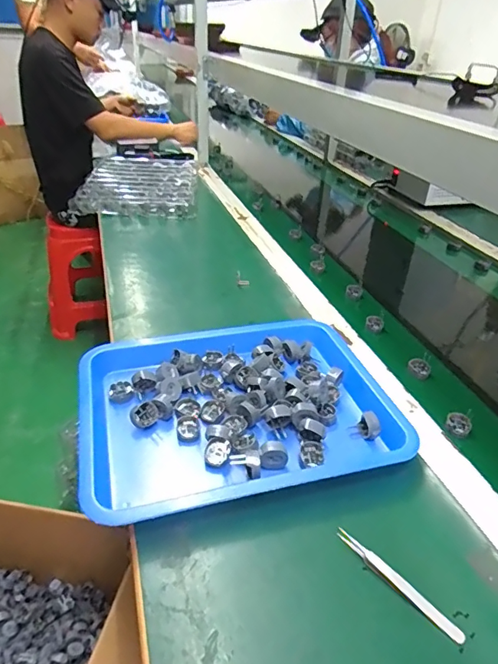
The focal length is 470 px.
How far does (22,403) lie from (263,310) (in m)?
1.181

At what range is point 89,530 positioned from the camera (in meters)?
0.911

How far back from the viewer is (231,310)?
0.757 m

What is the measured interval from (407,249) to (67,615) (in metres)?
1.168

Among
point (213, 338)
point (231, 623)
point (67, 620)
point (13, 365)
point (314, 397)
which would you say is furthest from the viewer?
point (13, 365)

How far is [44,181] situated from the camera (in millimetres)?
1727

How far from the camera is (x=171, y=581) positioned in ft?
1.224

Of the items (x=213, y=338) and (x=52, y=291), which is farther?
(x=52, y=291)

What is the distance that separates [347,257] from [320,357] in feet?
4.648

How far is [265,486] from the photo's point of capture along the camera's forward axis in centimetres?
41.9

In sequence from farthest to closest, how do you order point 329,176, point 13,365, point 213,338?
point 13,365, point 329,176, point 213,338

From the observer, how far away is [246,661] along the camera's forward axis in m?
0.327

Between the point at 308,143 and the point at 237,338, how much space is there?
1472 mm

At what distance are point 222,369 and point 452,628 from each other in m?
0.340

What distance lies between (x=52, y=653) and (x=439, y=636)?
0.723 meters

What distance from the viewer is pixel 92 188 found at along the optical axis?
113.0 centimetres

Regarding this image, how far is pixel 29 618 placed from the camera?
83.8 cm

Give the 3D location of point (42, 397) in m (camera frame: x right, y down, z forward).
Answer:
(-0.728, 0.230, 1.653)

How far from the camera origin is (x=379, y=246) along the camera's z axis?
1418 mm

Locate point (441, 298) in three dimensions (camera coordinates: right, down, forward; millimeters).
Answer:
(551, -96, 1347)

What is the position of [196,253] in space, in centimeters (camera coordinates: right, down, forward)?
(-10.6, -15.9, 94.5)

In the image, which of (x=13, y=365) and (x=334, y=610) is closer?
(x=334, y=610)

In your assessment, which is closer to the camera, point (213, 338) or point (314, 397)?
point (314, 397)
